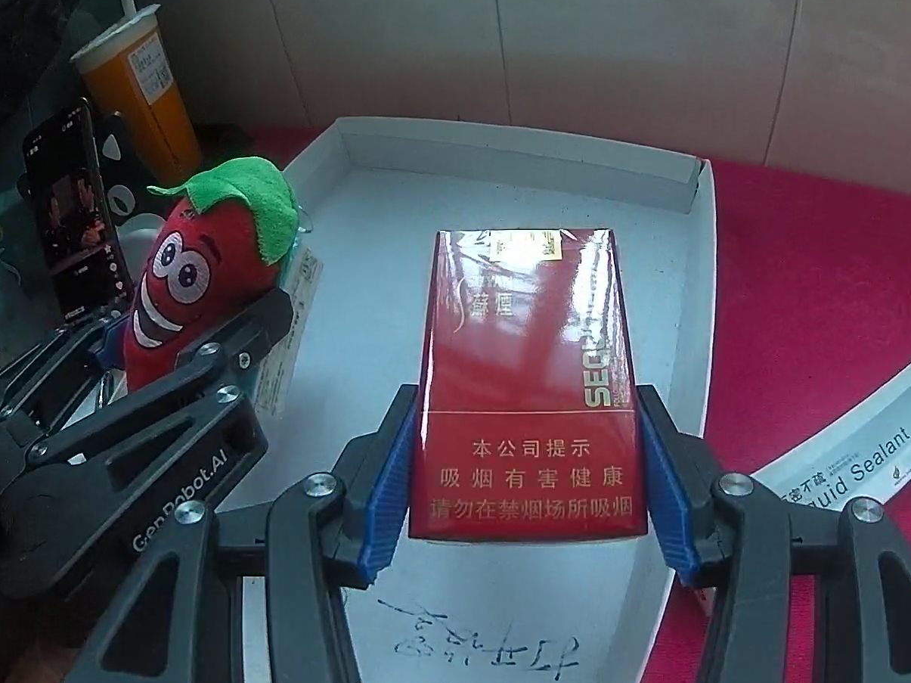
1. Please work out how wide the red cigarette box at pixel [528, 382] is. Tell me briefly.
Somewhere near 5.2 cm.
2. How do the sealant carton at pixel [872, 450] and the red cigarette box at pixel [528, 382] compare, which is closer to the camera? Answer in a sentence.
That would be the red cigarette box.
